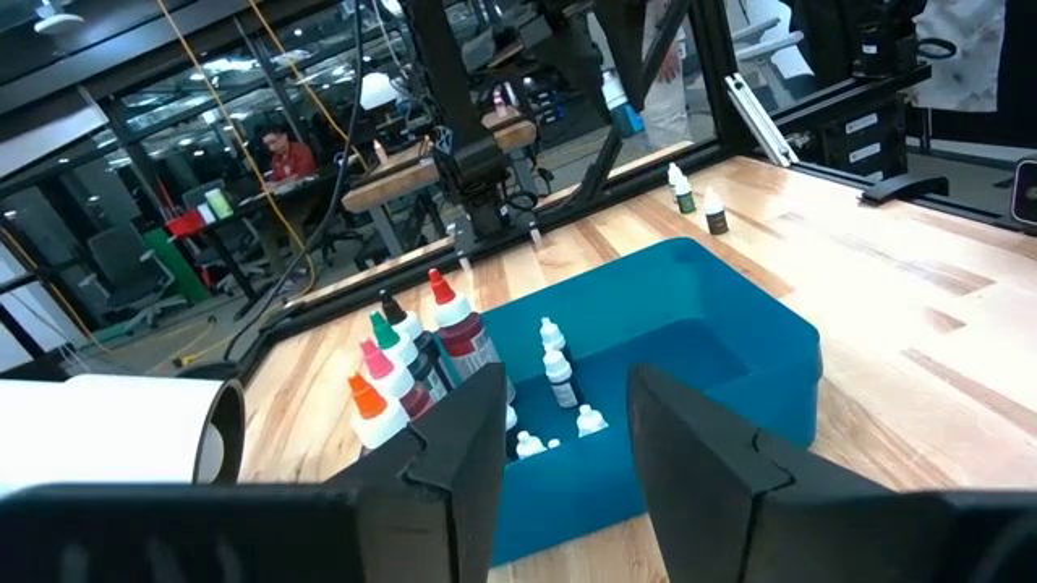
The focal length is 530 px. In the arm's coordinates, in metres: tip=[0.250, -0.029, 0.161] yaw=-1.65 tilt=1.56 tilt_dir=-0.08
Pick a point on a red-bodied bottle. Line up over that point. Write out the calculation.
Red-bodied bottle: pixel (470, 347)
Where the gripper would land: below the picture
Gap right in the picture ≈ -0.086 m
Gap up in the picture ≈ 0.255 m
Picture right, in the arm's axes = (cos(yaw), sin(yaw)) = (cos(-1.65), sin(-1.65)) = (-0.079, -0.997)
Picture up, in the arm's axes = (-sin(yaw), cos(yaw)) = (0.997, -0.079)
Move = gap right × picture right + gap up × picture up = -0.086 × (-0.079, -0.997) + 0.255 × (0.997, -0.079) = (0.261, 0.066) m
New position = tip + move = (0.250, -0.029) + (0.261, 0.066) = (0.511, 0.037) m
Distance to move = √(0.261² + 0.066²) = 0.269 m
Lined up to begin with (within 0.02 m)? 0.269 ≥ 0.02, so no
